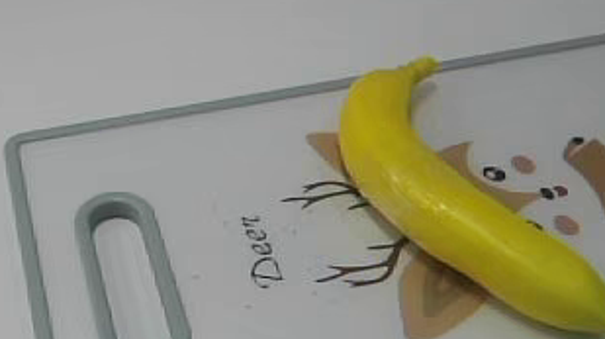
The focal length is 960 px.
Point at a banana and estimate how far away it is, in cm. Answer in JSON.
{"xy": [468, 204], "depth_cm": 43.1}
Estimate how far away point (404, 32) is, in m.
0.583
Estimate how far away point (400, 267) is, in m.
0.453
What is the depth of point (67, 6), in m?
0.610
